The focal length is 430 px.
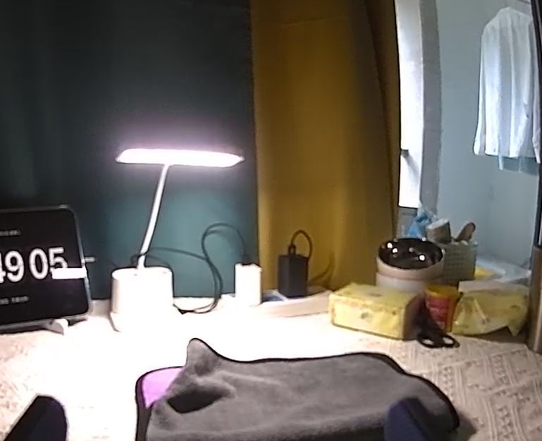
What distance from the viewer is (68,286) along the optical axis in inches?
22.98

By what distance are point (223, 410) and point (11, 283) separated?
1.232 ft

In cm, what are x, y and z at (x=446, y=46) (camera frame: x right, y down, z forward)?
(113.2, -113.9, 245.5)

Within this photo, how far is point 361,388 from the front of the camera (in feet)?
1.397

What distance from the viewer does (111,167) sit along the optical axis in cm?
64.5

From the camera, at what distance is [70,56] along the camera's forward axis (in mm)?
595

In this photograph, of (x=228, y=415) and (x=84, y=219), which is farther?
(x=84, y=219)

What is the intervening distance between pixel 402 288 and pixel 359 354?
187mm

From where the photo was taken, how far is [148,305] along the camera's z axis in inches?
24.30

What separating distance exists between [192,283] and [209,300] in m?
0.041

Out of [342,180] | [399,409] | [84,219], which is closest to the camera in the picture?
[399,409]

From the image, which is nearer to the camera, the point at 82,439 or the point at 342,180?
the point at 82,439

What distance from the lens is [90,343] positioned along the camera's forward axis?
0.514 meters

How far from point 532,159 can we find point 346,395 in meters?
1.919

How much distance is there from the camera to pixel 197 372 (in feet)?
1.319

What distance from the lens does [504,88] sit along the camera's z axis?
186.6 centimetres

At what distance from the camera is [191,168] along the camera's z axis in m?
0.674

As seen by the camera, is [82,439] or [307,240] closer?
[82,439]

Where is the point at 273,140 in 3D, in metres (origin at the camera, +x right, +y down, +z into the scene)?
(0.005, -0.135, 0.724)

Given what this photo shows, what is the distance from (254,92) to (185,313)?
37.8cm

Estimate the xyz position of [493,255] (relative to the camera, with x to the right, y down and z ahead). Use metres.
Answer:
(1.503, 0.180, 2.639)

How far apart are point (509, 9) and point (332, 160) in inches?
71.47

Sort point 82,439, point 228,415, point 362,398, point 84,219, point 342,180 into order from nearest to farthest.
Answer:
point 82,439 < point 228,415 < point 362,398 < point 84,219 < point 342,180
